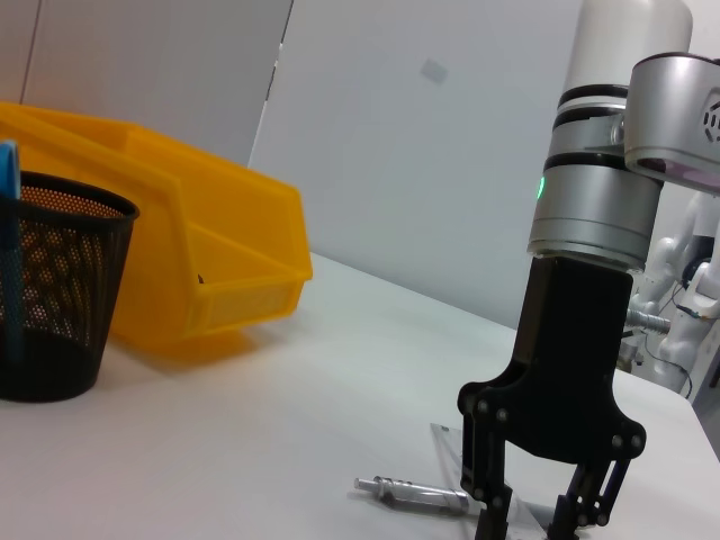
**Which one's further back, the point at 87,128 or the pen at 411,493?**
The point at 87,128

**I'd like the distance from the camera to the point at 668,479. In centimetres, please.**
52.3 cm

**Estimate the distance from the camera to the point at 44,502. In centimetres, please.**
29.0 cm

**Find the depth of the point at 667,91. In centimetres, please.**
29.2 cm

